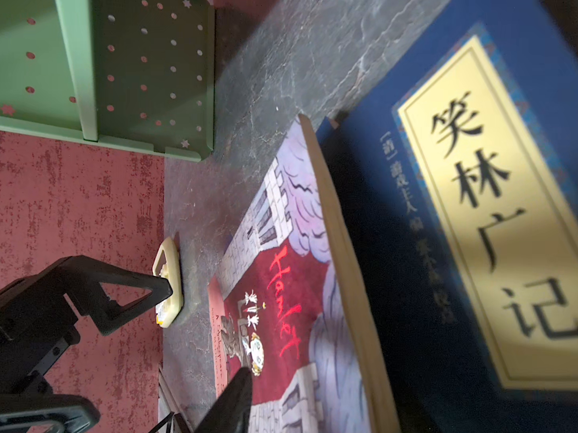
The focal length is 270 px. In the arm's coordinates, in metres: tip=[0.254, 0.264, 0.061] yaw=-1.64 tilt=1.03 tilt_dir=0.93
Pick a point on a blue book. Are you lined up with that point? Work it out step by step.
Blue book: pixel (513, 214)
Going straight down, the gripper lands at: (313, 385)
Error right in the picture ≈ 0.050 m
Error up in the picture ≈ 0.056 m
Picture right, in the arm's axes = (cos(yaw), sin(yaw)) = (cos(-1.64), sin(-1.64)) = (-0.069, -0.998)
Picture up, in the arm's axes = (-sin(yaw), cos(yaw)) = (0.998, -0.069)
Move = error right × picture right + error up × picture up = 0.050 × (-0.069, -0.998) + 0.056 × (0.998, -0.069) = (0.052, -0.054) m
Target = tip + move = (0.254, 0.264) + (0.052, -0.054) = (0.306, 0.210) m
Distance to move = √(0.052² + (-0.054)²) = 0.075 m
Lined up (within 0.02 m)? 0.075 ≥ 0.02, so no
